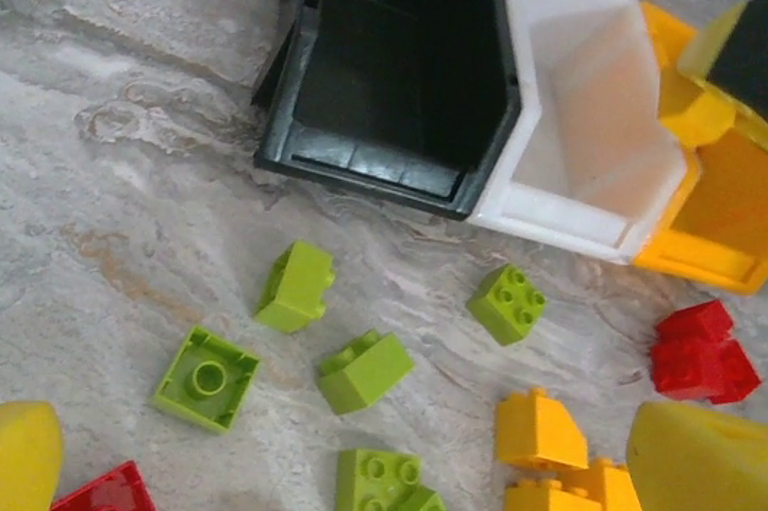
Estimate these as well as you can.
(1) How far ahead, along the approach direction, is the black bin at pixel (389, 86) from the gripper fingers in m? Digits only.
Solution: 0.293
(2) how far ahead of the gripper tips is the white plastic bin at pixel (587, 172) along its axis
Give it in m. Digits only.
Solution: 0.295
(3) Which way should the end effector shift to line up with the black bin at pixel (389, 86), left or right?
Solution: right
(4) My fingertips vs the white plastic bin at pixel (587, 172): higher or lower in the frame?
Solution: lower
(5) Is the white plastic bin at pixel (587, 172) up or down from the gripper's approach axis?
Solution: down
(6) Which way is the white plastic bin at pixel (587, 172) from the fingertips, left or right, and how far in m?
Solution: 0.167 to the right
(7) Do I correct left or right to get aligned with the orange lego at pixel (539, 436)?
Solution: right
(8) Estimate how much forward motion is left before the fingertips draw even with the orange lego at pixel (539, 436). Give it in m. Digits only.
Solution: 0.130
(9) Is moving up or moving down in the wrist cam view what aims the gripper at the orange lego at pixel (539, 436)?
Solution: down
